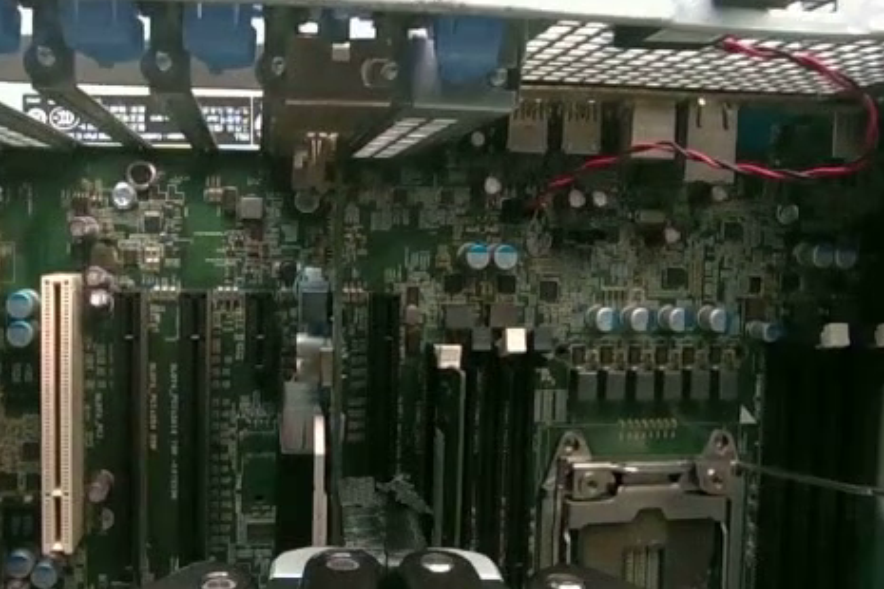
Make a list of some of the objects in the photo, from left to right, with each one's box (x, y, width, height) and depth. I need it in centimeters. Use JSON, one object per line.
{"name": "blue capacitor", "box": [4, 547, 32, 33], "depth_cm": 23.4}
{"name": "blue capacitor", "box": [6, 289, 34, 30], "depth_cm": 23.1}
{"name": "blue capacitor", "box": [6, 319, 32, 29], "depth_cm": 23.1}
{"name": "white expansion slot", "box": [40, 274, 46, 281], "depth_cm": 22.9}
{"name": "black memory slot", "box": [118, 293, 32, 287], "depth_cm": 24.0}
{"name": "black memory slot", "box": [177, 293, 32, 271], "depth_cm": 24.4}
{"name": "blue plastic clip", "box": [183, 4, 74, 68], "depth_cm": 12.2}
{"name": "black memory slot", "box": [367, 293, 34, 188], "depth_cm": 24.7}
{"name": "blue plastic clip", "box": [432, 17, 74, 69], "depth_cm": 12.7}

